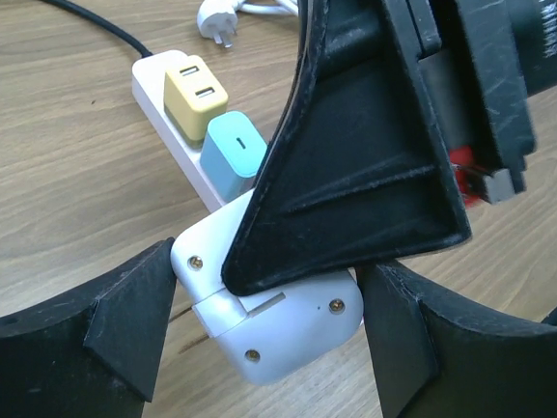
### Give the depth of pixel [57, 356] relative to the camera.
Somewhere near 0.069 meters.

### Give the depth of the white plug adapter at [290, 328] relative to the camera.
Somewhere near 0.135 meters.

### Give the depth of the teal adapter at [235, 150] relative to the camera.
Somewhere near 0.222 meters.

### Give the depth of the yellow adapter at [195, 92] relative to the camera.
Somewhere near 0.227 meters.

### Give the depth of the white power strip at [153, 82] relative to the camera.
Somewhere near 0.276 meters.

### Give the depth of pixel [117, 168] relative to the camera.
Somewhere near 0.275 meters.

